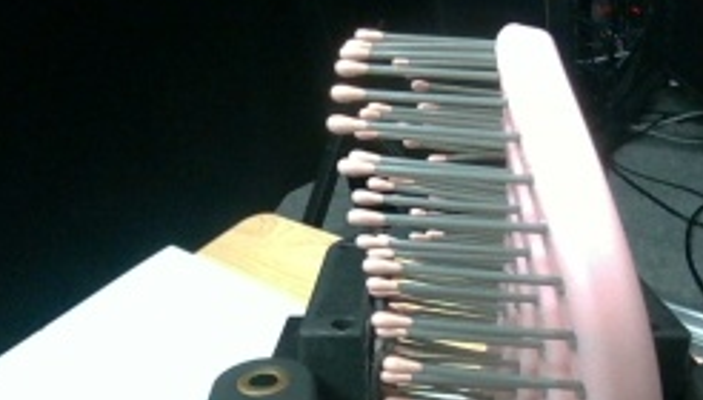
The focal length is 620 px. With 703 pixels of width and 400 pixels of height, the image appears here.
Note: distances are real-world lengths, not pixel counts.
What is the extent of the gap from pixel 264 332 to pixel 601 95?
1.410 metres

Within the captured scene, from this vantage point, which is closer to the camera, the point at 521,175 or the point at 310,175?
the point at 521,175

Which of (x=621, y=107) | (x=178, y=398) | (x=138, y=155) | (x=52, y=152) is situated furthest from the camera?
(x=621, y=107)

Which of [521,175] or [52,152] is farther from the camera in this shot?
[52,152]

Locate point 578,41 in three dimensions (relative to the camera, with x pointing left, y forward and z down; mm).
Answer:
(-597, 1620, -415)

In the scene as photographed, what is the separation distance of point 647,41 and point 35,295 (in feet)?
5.295

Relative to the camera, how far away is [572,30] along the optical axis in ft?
4.755

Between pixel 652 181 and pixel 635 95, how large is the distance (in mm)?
321

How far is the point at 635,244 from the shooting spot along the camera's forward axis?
1.367 meters

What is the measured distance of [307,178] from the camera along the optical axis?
1592mm

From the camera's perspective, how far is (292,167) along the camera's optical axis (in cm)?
154.5

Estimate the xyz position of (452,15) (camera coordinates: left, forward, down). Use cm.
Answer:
(-21.7, 133.2, -38.7)

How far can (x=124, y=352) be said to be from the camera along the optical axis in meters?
0.452

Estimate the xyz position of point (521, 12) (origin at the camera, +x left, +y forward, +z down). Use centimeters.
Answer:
(-35.6, 130.2, -38.8)

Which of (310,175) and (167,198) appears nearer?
(167,198)

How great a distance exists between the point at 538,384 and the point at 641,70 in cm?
188.0

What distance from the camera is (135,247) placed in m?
1.295

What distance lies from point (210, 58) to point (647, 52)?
1.191 meters

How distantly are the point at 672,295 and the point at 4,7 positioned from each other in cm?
130.7

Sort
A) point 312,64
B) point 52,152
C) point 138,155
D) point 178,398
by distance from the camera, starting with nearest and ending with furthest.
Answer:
point 178,398, point 52,152, point 138,155, point 312,64

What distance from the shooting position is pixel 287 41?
1.446 m

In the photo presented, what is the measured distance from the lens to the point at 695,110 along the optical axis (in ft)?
5.868

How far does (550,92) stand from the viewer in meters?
0.078
